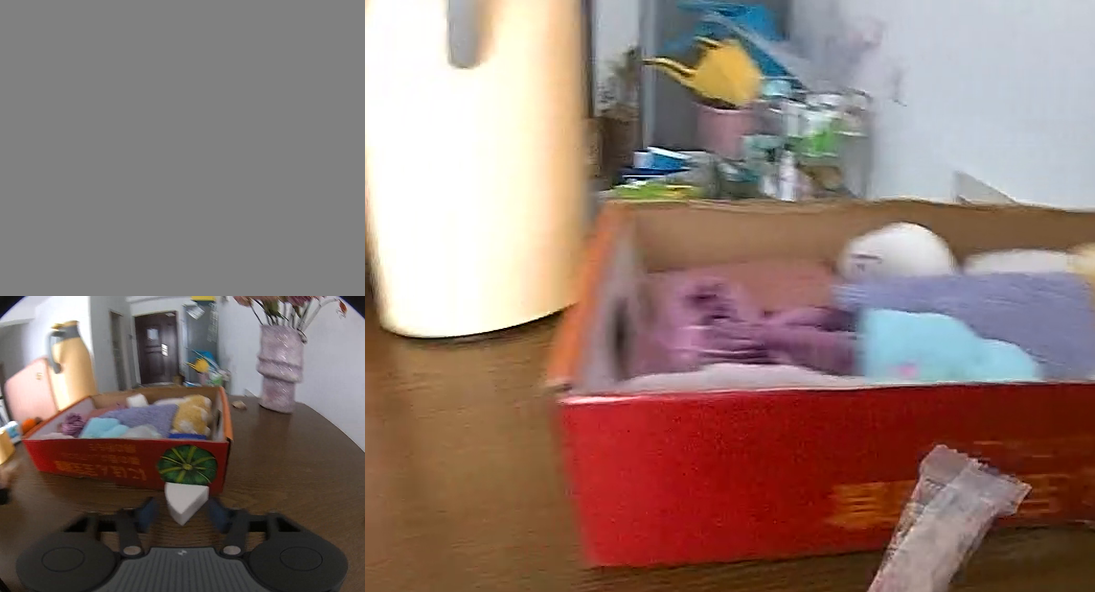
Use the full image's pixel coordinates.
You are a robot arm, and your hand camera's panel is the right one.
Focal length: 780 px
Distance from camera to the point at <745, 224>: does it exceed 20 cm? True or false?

true

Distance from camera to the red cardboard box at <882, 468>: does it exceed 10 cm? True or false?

true

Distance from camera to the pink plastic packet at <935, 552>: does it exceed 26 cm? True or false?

false

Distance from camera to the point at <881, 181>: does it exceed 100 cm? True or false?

true

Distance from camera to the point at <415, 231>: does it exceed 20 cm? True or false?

true

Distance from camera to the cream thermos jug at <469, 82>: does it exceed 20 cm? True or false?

true

